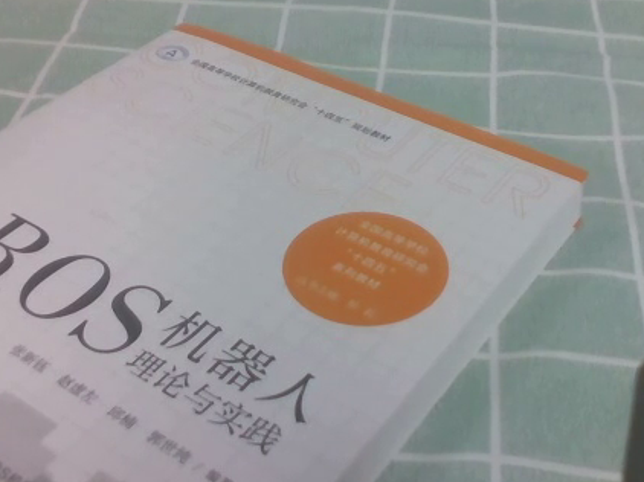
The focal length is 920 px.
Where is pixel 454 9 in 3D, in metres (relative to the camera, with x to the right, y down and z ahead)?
(0.063, -0.111, 0.444)

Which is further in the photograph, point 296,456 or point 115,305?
point 115,305

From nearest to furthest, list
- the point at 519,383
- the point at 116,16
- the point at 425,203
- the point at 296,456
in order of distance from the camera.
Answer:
the point at 296,456 < the point at 519,383 < the point at 425,203 < the point at 116,16

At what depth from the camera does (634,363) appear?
0.277 meters

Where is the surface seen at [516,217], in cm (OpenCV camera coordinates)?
(6.5, -0.8, 30.6)

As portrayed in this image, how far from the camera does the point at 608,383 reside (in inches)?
10.70

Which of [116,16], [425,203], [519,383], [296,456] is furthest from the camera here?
[116,16]

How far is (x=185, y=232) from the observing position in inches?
11.88

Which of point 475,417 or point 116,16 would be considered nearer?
point 475,417

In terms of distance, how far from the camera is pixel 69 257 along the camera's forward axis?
29.3 centimetres

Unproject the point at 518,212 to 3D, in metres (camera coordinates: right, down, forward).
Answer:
(0.066, -0.009, 0.308)

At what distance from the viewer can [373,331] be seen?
269 mm

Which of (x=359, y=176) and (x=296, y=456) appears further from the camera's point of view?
(x=359, y=176)

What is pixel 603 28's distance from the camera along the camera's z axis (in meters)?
0.429

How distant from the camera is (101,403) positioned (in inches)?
9.81

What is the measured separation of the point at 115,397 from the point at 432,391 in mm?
88

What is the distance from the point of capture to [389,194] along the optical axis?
31.6 centimetres

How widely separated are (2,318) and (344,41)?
0.703ft

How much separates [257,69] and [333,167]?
0.071 m

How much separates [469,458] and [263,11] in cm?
26.5

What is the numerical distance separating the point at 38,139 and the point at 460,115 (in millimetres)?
165

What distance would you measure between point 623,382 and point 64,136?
0.694 feet

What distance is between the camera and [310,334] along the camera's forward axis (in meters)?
0.268
